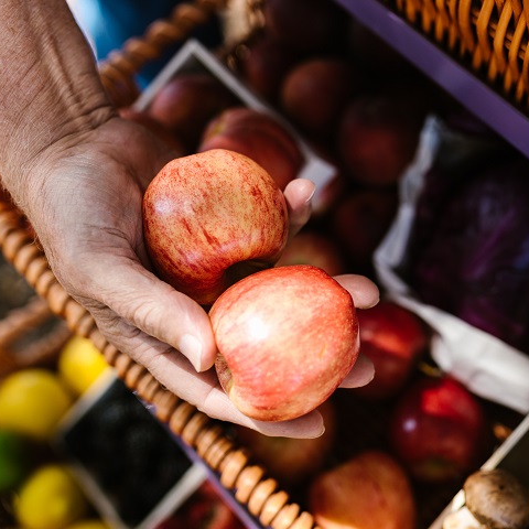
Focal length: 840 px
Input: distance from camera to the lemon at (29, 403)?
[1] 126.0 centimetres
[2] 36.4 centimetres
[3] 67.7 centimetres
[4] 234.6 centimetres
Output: 3
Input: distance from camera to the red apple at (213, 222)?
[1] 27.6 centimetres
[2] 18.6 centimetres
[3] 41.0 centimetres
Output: 3
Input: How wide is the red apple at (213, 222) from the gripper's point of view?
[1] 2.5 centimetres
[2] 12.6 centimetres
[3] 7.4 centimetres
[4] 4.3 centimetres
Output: 3
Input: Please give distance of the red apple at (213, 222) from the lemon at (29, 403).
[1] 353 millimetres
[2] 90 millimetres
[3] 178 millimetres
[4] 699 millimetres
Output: 1
